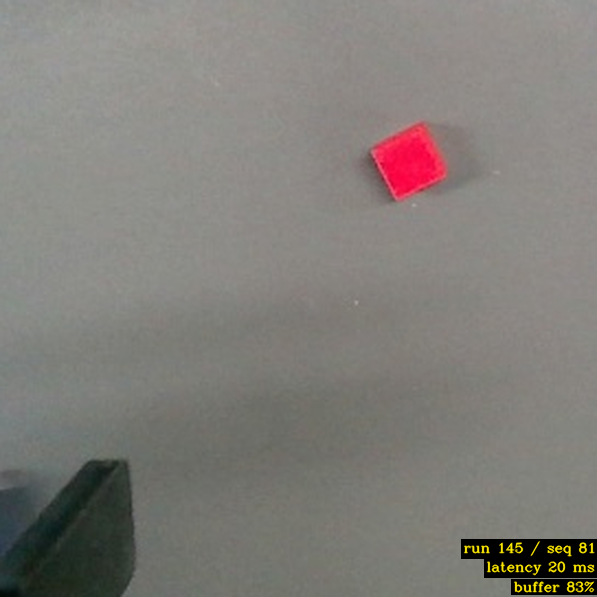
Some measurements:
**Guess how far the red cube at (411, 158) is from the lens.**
56.0 centimeters

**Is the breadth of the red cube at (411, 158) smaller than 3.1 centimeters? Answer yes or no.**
No

